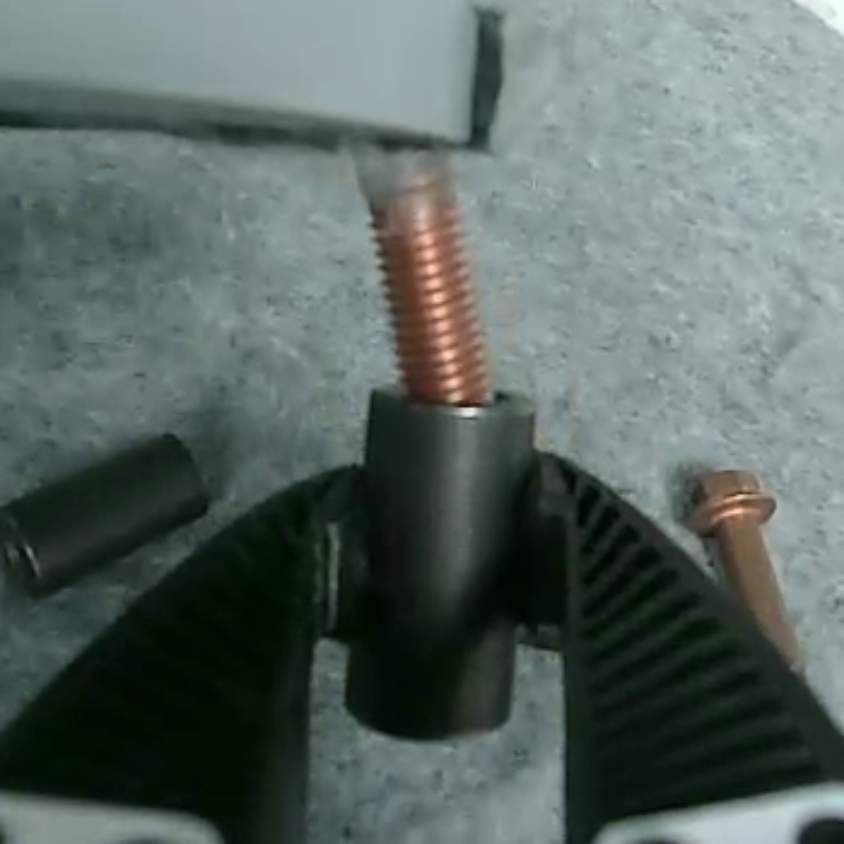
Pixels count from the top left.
Query: How far should the jaws open to grab the dark sleeve? (in centimetres)
Result: Around 1.7 centimetres, I'd say.
Query: Looking at this photo, what's the depth of the dark sleeve? (in centimetres)
Result: The dark sleeve sits about 19.4 centimetres away.
